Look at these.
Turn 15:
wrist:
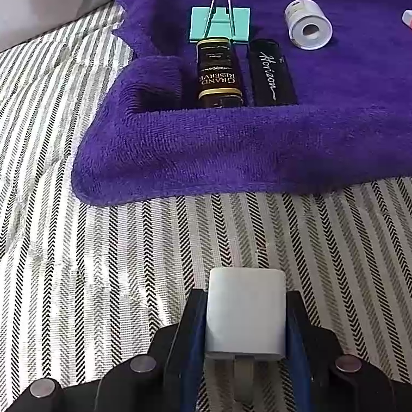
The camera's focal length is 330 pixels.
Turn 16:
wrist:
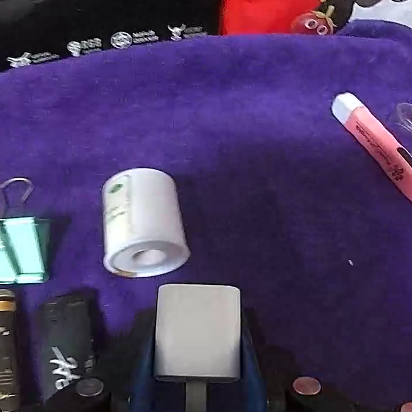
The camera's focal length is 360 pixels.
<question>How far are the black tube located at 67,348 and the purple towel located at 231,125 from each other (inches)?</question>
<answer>5.1 inches</answer>
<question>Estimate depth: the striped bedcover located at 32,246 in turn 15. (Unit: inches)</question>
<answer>5.3 inches</answer>
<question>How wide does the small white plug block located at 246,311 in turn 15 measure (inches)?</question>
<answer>1.0 inches</answer>
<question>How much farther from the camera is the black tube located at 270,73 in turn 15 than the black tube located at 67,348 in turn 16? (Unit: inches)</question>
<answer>2.5 inches</answer>
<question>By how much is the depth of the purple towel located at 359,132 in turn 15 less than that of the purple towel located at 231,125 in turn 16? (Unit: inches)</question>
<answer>1.7 inches</answer>
